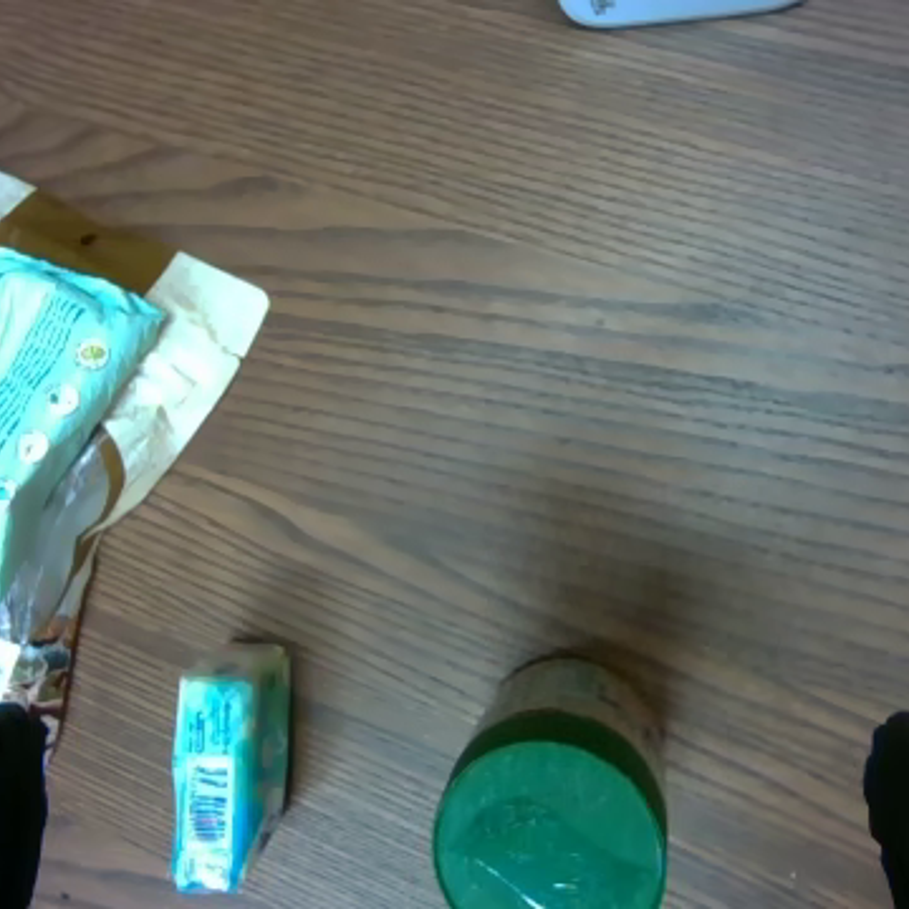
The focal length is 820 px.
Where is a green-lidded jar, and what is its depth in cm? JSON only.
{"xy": [549, 819], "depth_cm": 22.2}
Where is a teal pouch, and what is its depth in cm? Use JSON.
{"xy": [34, 339], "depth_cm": 29.4}
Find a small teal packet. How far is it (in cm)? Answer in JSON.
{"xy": [228, 758], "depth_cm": 27.9}
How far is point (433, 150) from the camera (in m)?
0.311
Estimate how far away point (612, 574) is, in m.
0.302
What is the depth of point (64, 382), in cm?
28.9
